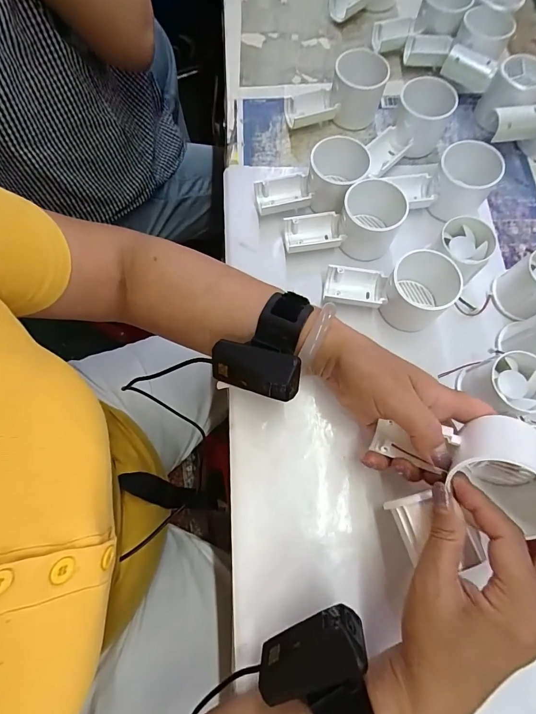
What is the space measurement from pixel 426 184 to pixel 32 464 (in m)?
0.422

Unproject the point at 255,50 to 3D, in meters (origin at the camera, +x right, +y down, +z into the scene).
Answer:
(-0.016, -0.410, 0.472)

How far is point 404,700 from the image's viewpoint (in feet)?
0.652

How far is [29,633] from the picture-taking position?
18.1 centimetres

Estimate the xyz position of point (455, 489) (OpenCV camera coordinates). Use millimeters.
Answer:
(120, 85, 227)

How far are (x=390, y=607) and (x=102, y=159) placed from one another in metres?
0.623

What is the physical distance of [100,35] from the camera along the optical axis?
434 millimetres

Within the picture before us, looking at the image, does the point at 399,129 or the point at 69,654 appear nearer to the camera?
the point at 69,654

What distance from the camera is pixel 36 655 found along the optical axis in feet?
0.595

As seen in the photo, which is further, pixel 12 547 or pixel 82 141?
pixel 82 141

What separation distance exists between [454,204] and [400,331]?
0.152m

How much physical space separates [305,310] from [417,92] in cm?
30.1

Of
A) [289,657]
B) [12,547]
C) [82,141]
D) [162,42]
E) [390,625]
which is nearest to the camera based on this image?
[12,547]

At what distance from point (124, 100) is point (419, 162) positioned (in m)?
0.420

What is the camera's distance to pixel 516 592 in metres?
0.190

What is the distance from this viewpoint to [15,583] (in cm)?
17.9

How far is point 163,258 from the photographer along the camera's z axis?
0.302m

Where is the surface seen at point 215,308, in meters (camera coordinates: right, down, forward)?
(-0.043, -0.041, 0.296)

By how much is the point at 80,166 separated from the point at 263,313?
0.404 metres

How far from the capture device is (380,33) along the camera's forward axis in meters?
0.440

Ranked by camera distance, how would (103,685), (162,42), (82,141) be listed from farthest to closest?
1. (162,42)
2. (82,141)
3. (103,685)

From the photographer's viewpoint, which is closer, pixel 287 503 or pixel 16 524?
pixel 16 524

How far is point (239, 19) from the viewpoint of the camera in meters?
0.473
